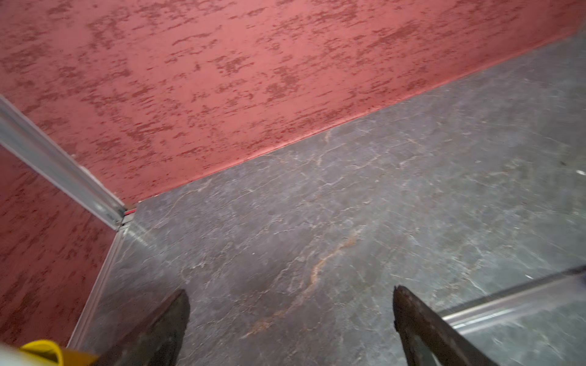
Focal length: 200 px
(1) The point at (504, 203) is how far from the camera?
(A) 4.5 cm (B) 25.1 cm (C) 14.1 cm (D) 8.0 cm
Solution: B
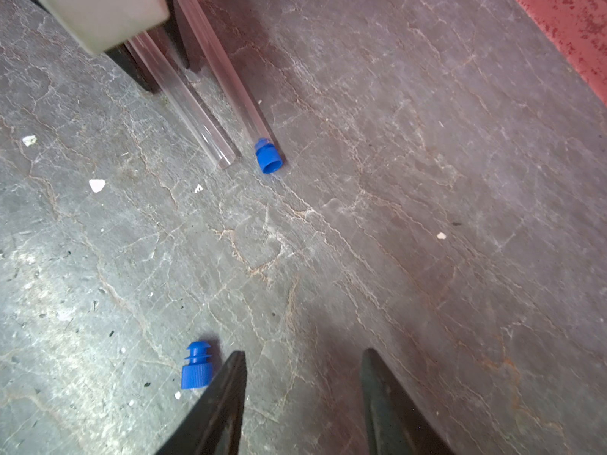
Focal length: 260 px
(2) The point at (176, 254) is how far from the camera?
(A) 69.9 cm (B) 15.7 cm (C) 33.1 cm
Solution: B
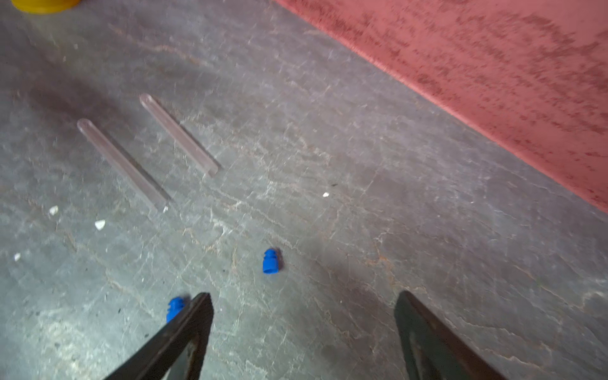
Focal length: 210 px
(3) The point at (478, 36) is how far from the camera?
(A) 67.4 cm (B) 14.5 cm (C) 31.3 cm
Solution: C
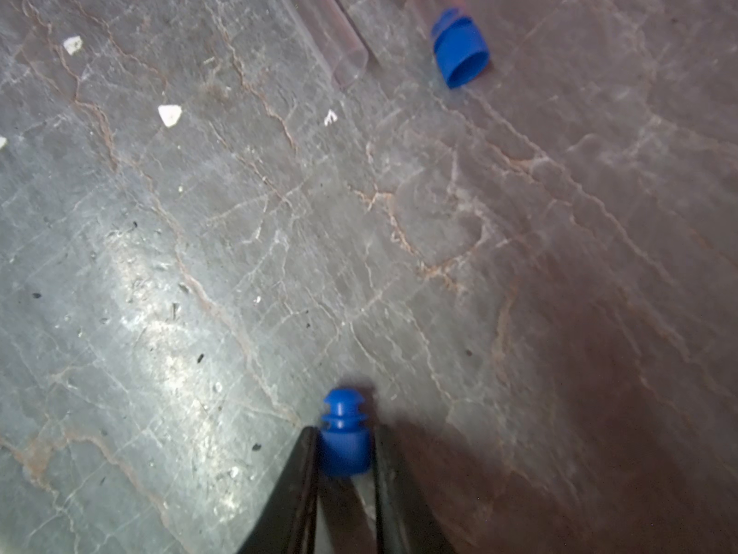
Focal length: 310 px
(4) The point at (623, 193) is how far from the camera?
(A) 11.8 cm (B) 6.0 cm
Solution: A
